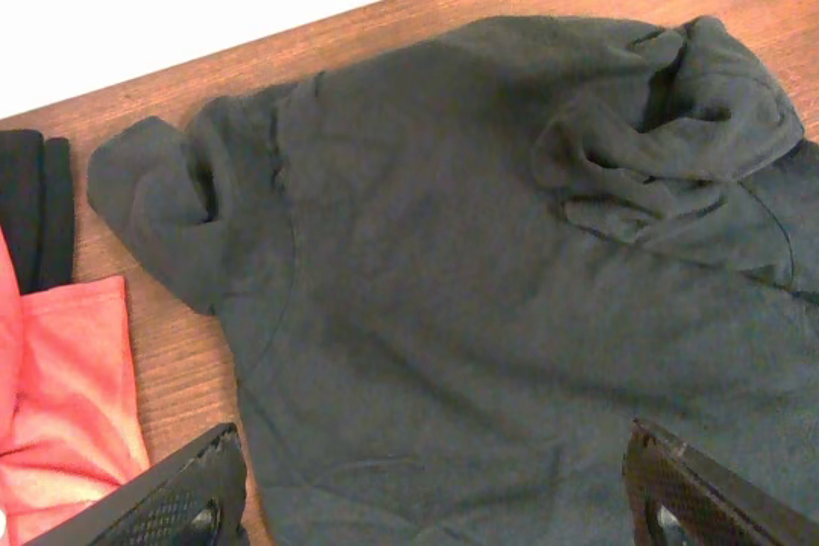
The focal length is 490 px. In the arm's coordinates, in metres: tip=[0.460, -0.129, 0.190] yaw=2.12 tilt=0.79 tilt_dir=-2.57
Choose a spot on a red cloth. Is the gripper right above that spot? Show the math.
Red cloth: at (47, 440)
Spot straight below the gripper: (443, 446)
Gap right in the picture ~ -0.217 m
Gap up in the picture ~ 0.002 m
Picture right, in the arm's axes = (cos(yaw), sin(yaw)) = (cos(2.12), sin(2.12)) = (-0.522, 0.853)
Picture up, in the arm's axes = (-sin(yaw), cos(yaw)) = (-0.853, -0.522)
Move = gap right * picture right + gap up * picture up = -0.217 * (-0.522, 0.853) + 0.002 * (-0.853, -0.522) = (0.112, -0.186) m
New position = tip + move = (0.460, -0.129) + (0.112, -0.186) = (0.572, -0.315) m
Length of the move = sqrt(0.112**2 + (-0.186)**2) = 0.217 m
Lined up (within 0.02 m)? 0.217 >= 0.02, so no
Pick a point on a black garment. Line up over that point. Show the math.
Black garment: at (20, 164)
Spot straight below the gripper: (443, 446)
Gap right in the picture ~ -0.281 m
Gap up in the picture ~ 0.174 m
Picture right, in the arm's axes = (cos(yaw), sin(yaw)) = (cos(2.12), sin(2.12)) = (-0.522, 0.853)
Picture up, in the arm's axes = (-sin(yaw), cos(yaw)) = (-0.853, -0.522)
Move = gap right * picture right + gap up * picture up = -0.281 * (-0.522, 0.853) + 0.174 * (-0.853, -0.522) = (-0.002, -0.331) m
New position = tip + move = (0.460, -0.129) + (-0.002, -0.331) = (0.458, -0.460) m
Length of the move = sqrt((-0.002)**2 + (-0.331)**2) = 0.331 m
Lined up before the move (within 0.02 m)? 0.331 >= 0.02, so no
